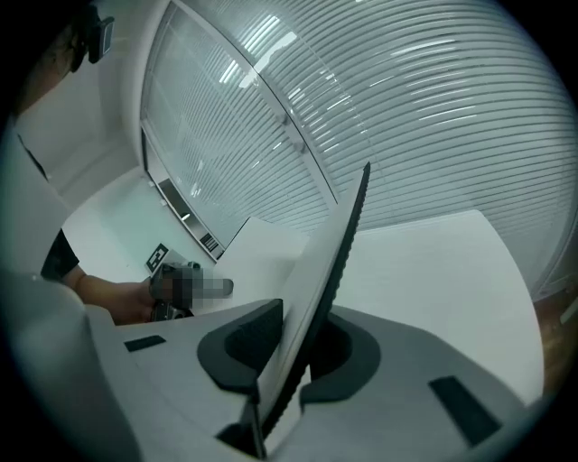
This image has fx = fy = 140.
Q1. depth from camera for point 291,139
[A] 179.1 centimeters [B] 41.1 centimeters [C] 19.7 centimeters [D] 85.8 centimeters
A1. B

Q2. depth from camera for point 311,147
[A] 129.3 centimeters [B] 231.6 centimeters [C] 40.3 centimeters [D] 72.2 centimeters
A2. C

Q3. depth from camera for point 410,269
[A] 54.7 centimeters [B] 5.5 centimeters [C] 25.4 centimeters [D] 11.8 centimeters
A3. C

